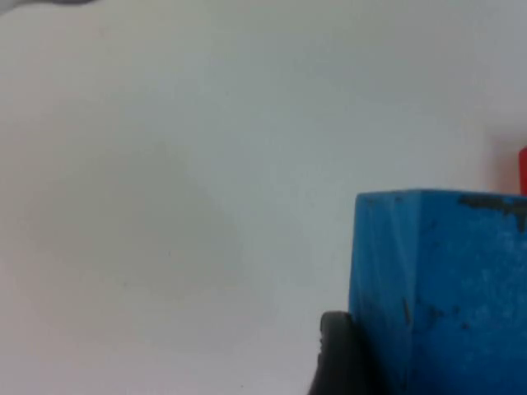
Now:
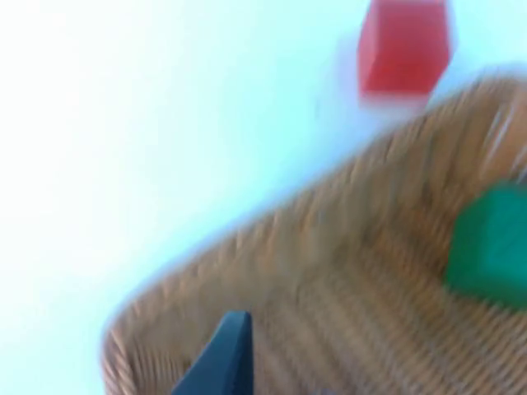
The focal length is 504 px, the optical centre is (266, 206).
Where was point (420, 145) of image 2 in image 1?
out of view
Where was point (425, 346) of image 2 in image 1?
out of view
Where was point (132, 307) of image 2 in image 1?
out of view
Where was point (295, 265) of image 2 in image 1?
out of view
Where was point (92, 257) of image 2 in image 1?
out of view
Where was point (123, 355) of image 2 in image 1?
out of view
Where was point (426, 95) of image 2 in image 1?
out of view
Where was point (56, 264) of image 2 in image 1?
out of view
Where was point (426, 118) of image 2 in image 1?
out of view
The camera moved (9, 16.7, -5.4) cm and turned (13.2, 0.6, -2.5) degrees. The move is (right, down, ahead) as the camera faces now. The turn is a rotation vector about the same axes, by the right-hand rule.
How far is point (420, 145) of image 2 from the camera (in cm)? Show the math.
Match in image 1: out of view, so can't triangulate
Depth: about 28.2 cm
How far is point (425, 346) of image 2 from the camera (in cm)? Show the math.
Match in image 1: out of view, so can't triangulate
Depth: about 29.5 cm
